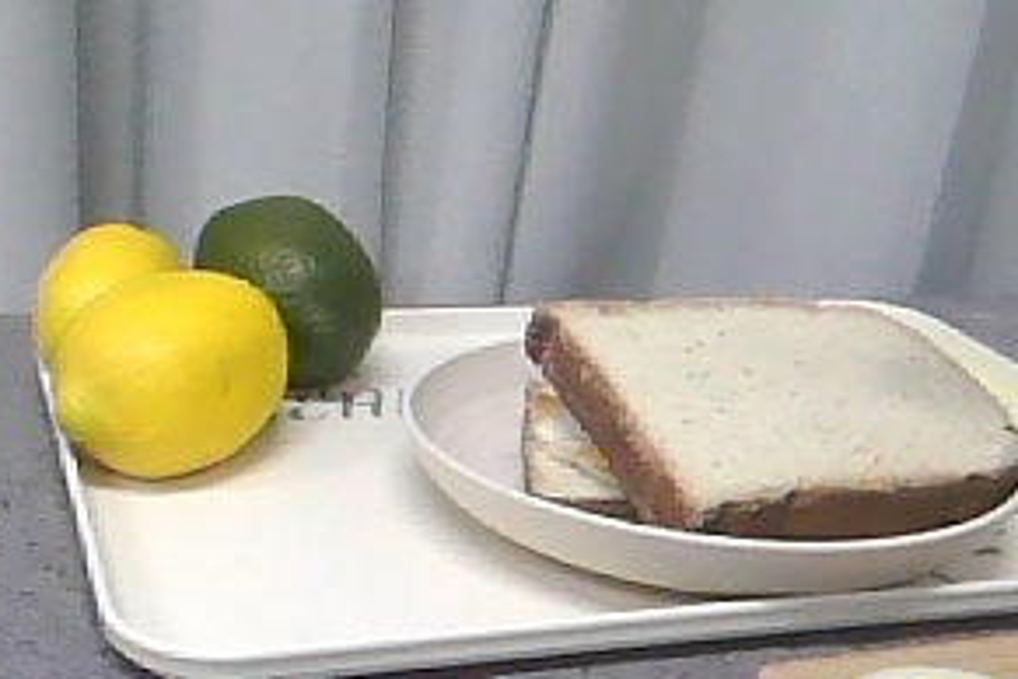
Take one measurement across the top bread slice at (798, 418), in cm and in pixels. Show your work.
Real span ≈ 13.7 cm
Edges: (575, 418), (1005, 418)
Span in pixels = 1005 - 575 = 430 px
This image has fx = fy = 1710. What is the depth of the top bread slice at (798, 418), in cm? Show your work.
Distance from the camera = focal length * real span / span in pixels = 1710 * 13.7 / 430 = 54.5 cm
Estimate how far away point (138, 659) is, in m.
0.430
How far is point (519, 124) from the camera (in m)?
0.733
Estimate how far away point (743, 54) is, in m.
0.807
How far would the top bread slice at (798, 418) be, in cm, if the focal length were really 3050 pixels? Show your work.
Distance from the camera = focal length * real span / span in pixels = 3050 * 13.7 / 430 = 97.2 cm
